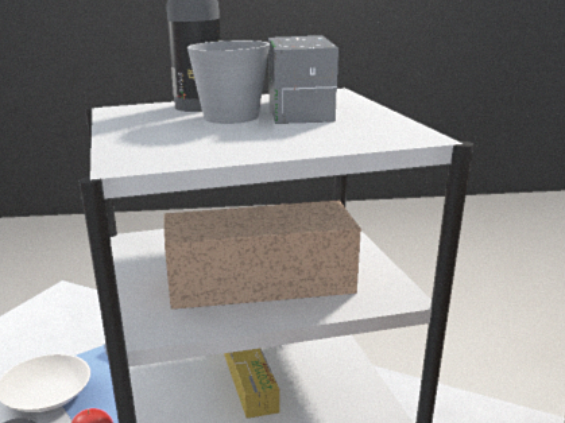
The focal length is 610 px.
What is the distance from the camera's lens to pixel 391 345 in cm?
252.6

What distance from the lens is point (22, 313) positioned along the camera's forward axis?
1.34m

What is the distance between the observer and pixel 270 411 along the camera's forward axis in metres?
0.73

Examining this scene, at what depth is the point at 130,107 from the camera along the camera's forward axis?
2.531 feet

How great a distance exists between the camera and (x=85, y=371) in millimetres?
1086

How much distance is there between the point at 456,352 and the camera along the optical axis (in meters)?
2.48

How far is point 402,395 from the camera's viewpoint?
3.527 feet

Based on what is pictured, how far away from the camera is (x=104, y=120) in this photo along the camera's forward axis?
704 mm
